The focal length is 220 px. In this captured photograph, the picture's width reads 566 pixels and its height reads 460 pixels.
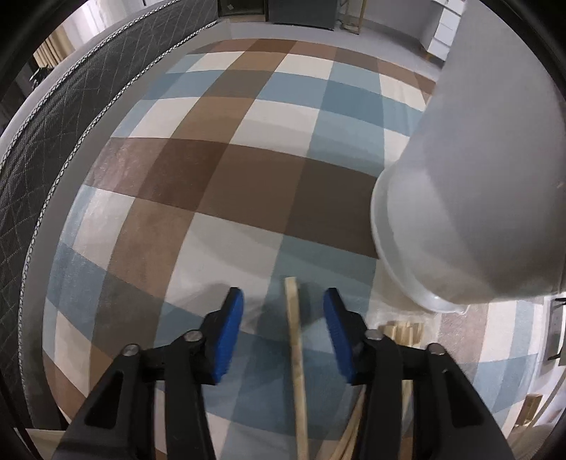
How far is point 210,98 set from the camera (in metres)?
0.177

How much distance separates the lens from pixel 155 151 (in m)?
0.157

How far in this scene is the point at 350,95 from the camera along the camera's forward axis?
180 mm

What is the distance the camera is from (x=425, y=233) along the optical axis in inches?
3.10

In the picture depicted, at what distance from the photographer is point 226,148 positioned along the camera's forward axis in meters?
0.155

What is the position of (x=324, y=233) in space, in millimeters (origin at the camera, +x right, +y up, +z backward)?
(26, 5, -135)

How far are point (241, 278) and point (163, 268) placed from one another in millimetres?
54

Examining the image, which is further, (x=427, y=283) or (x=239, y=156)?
(x=239, y=156)

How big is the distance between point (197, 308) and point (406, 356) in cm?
11.4

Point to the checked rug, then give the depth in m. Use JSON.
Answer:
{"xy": [219, 170], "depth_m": 0.149}

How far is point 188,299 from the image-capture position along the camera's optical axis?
0.122 meters

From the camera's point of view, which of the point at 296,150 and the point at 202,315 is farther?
the point at 296,150

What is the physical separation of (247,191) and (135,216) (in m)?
0.090

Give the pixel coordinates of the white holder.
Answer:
[470,197]

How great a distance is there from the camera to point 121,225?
0.136 m

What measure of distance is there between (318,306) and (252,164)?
107 mm

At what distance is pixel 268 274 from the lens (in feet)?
0.418

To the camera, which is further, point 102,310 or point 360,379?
point 102,310

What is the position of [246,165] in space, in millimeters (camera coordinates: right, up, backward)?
(-26, 56, -150)

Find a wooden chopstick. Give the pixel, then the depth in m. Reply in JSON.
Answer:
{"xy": [295, 347], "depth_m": 0.113}
